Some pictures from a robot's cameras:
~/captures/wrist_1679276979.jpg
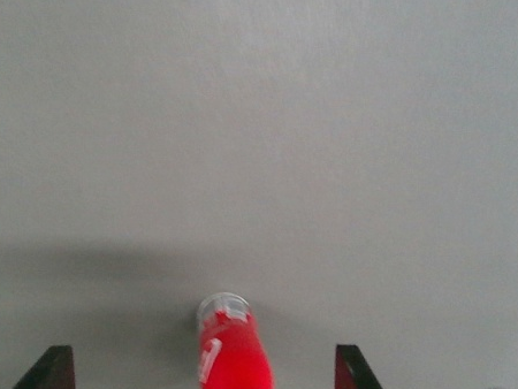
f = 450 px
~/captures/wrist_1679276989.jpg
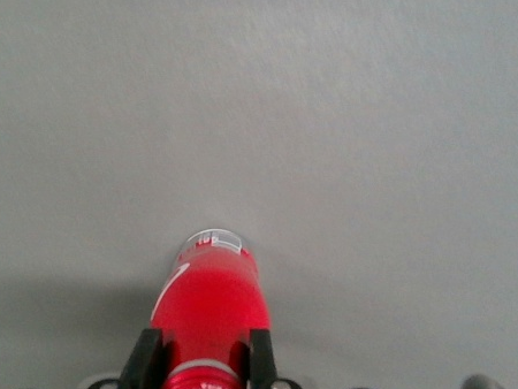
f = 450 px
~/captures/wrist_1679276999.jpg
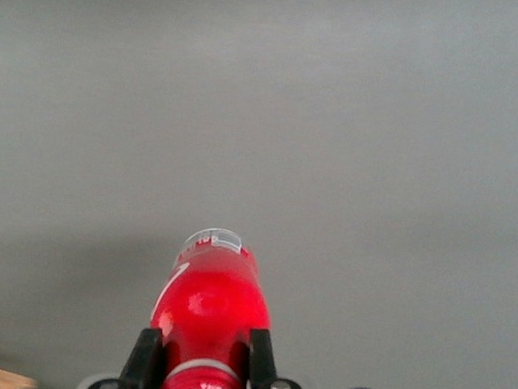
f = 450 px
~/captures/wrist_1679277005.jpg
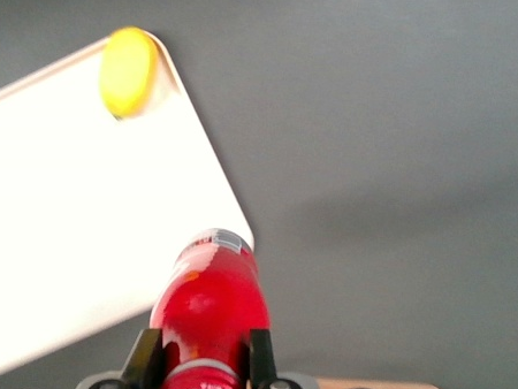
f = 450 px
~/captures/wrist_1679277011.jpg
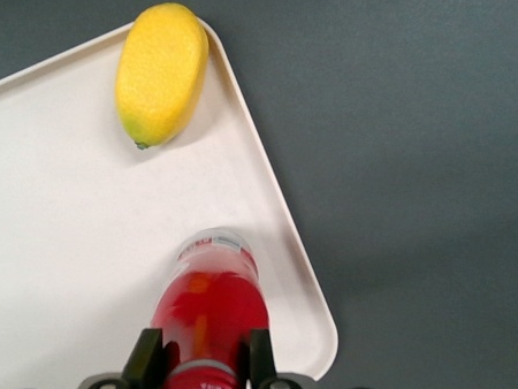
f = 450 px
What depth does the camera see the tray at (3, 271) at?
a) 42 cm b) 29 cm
b) 29 cm
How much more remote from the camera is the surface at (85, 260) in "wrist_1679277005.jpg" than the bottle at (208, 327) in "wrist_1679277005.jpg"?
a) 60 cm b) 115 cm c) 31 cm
c) 31 cm
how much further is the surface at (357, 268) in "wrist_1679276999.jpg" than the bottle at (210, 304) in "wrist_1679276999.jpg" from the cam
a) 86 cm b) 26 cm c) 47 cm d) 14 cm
c) 47 cm
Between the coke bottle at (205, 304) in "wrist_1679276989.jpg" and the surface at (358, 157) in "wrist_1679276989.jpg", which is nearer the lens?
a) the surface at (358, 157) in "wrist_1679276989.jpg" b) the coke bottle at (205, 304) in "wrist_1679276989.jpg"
b) the coke bottle at (205, 304) in "wrist_1679276989.jpg"
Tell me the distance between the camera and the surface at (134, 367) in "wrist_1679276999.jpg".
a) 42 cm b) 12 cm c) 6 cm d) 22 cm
b) 12 cm
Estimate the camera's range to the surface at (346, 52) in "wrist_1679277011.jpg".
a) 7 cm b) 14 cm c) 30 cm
c) 30 cm
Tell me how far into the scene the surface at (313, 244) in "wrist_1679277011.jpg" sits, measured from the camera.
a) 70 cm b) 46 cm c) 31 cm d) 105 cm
c) 31 cm
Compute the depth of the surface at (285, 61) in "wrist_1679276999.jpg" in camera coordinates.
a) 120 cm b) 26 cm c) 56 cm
c) 56 cm
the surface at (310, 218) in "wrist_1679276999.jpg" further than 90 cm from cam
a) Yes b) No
b) No
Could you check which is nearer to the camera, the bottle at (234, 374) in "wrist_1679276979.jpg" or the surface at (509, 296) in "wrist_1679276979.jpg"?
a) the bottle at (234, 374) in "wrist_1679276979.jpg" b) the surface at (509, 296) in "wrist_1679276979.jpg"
a) the bottle at (234, 374) in "wrist_1679276979.jpg"
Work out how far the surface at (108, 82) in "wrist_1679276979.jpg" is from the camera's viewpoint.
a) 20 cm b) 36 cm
b) 36 cm
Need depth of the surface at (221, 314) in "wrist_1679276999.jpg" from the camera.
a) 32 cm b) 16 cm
b) 16 cm
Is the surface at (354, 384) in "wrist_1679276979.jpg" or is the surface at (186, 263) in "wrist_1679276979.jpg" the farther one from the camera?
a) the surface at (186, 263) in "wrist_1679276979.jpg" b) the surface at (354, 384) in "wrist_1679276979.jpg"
a) the surface at (186, 263) in "wrist_1679276979.jpg"
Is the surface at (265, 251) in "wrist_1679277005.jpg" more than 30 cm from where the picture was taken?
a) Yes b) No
a) Yes
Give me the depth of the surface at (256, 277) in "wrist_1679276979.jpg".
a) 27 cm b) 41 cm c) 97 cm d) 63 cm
b) 41 cm
